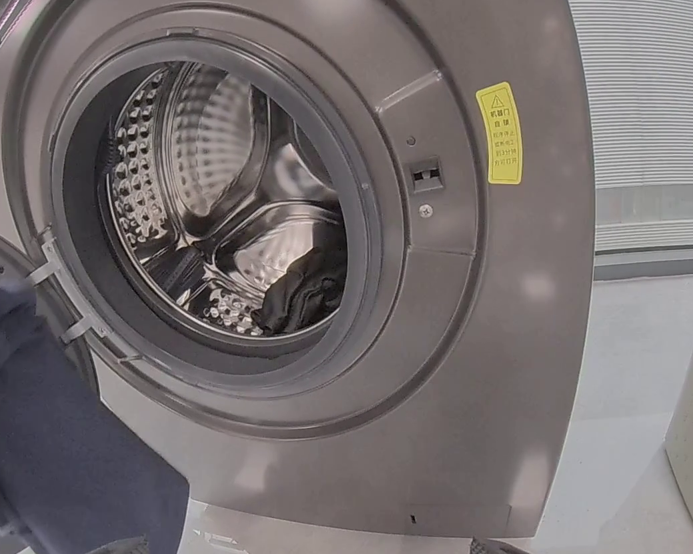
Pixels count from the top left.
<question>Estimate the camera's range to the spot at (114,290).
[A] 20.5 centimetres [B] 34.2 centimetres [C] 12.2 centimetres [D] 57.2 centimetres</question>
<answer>B</answer>
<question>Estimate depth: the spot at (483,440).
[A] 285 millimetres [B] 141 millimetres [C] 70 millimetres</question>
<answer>A</answer>
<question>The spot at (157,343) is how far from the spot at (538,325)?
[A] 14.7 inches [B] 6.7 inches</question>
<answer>A</answer>
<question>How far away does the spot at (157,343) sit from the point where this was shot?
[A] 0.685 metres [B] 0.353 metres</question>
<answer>B</answer>
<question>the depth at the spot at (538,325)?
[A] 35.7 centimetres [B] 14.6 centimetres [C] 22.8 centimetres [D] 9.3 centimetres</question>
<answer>C</answer>
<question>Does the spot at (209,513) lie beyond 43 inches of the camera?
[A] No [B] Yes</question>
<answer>A</answer>
